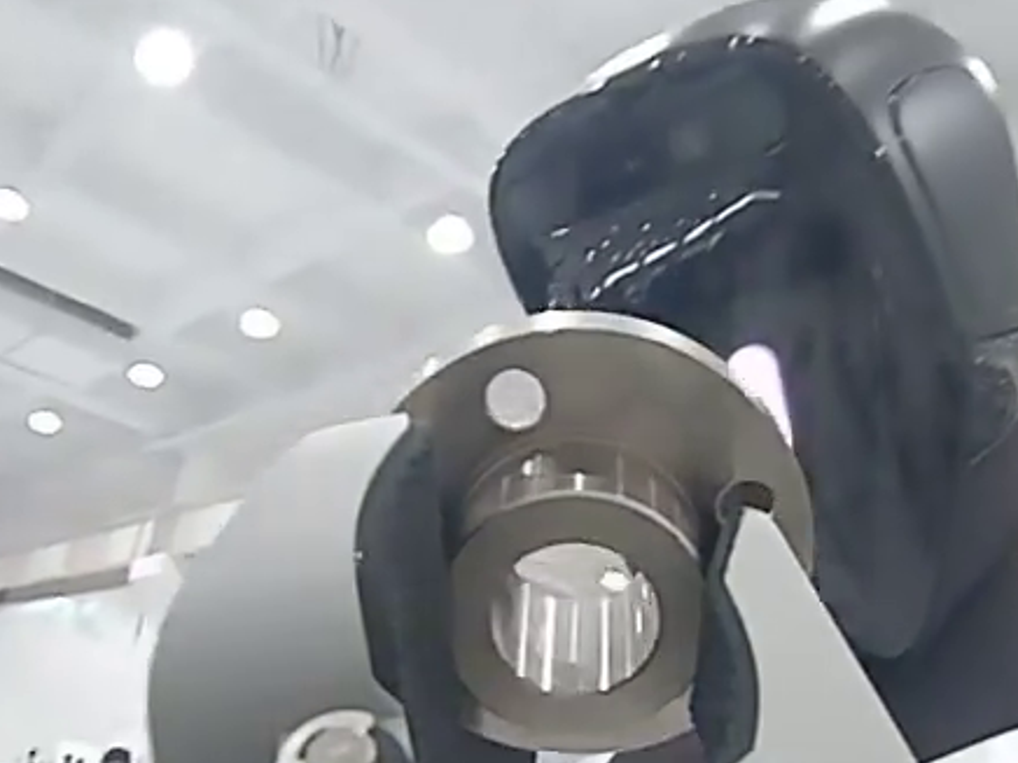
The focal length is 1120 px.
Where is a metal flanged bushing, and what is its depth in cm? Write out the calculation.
Location: (589, 446)
Edge pixels: (578, 313), (663, 739)
Span in pixels = sqrt((663 - 578)^2 + (739 - 313)^2) = 434 px
Actual span: about 5.3 cm
Distance from the camera = focal length * actual span / span in pixels = 1120 * 5.3 / 434 = 13.7 cm
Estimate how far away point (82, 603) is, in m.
7.19
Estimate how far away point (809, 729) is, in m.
0.10
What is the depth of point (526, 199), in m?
0.38
